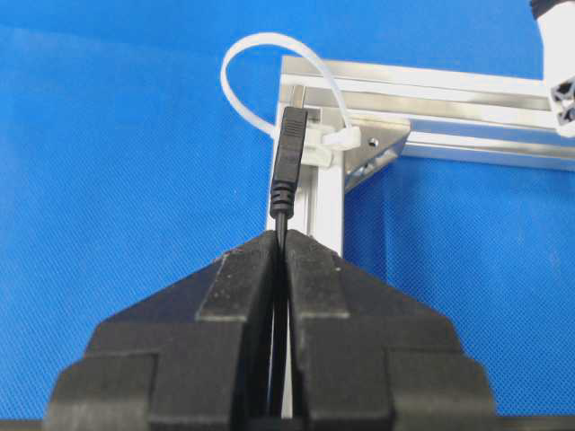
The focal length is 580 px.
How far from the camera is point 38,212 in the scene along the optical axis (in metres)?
0.245

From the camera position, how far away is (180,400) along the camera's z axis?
78 millimetres

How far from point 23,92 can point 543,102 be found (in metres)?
0.235

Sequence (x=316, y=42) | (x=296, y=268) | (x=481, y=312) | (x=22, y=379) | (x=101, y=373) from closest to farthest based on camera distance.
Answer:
1. (x=101, y=373)
2. (x=296, y=268)
3. (x=22, y=379)
4. (x=481, y=312)
5. (x=316, y=42)

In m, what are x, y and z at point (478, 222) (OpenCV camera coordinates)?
(0.084, -0.001, 0.253)

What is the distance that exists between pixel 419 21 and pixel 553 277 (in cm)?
15.4

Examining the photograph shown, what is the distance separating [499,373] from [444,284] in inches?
1.56

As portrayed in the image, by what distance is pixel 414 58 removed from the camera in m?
0.299

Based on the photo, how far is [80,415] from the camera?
0.078 meters

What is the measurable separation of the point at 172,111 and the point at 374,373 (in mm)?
218

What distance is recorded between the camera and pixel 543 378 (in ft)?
0.726

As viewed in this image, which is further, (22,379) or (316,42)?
(316,42)

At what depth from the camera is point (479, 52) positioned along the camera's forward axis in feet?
0.995

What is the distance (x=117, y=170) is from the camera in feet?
0.843

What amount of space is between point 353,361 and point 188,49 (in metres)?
0.245

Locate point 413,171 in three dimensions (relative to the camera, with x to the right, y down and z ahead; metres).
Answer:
(0.059, -0.024, 0.264)

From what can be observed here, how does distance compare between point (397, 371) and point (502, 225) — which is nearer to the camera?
point (397, 371)

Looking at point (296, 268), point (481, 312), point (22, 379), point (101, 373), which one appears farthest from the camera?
point (481, 312)

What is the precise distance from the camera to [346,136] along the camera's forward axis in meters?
0.224

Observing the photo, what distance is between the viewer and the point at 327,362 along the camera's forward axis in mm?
83

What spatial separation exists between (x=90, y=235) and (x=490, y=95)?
17.8 cm

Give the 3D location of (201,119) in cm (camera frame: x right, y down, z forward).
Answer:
(-3.8, -4.8, 27.3)
